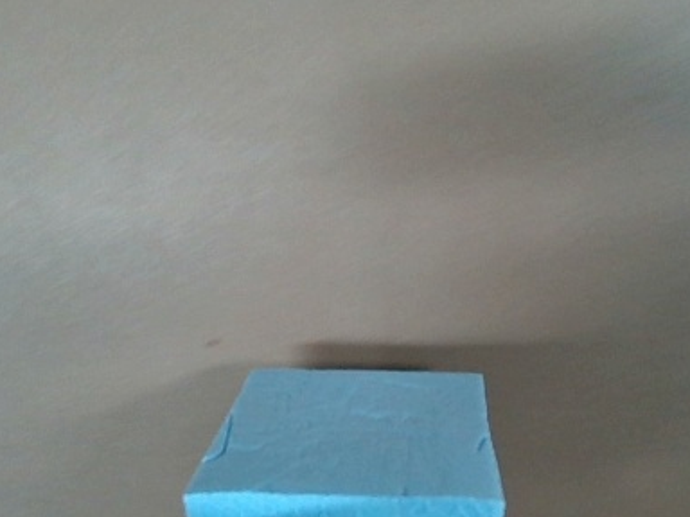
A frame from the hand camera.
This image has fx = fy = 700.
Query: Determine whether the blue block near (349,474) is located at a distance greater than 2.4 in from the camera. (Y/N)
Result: Y
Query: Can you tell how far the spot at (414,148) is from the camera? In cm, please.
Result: Roughly 18.7 cm
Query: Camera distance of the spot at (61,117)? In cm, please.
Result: Roughly 19.5 cm
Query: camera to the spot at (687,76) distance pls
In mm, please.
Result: Roughly 179 mm
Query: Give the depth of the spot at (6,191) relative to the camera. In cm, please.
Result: Roughly 19.9 cm
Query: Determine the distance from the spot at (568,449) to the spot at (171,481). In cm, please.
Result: Roughly 11.8 cm
